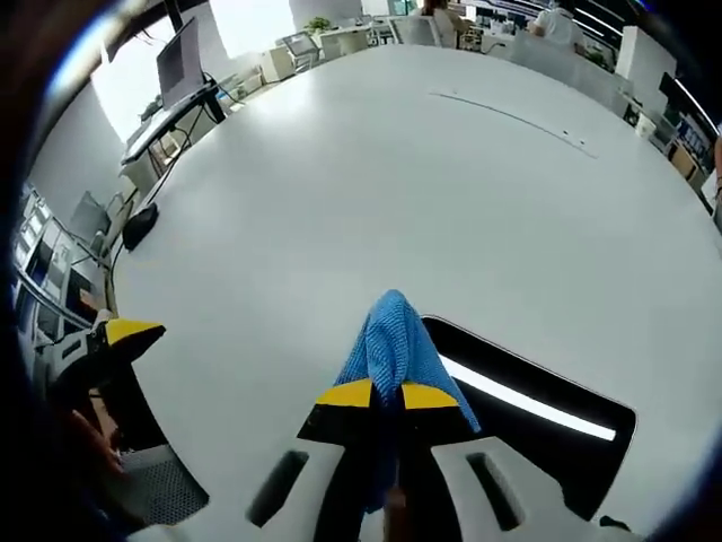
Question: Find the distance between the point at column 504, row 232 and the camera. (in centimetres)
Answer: 17 cm

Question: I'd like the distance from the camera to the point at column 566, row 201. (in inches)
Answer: 7 in

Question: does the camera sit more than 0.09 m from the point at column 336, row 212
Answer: yes

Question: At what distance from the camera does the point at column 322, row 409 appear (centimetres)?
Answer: 8 cm

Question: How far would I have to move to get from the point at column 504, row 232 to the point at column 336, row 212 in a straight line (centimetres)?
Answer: 14 cm

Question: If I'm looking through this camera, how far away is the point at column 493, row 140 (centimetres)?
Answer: 23 cm

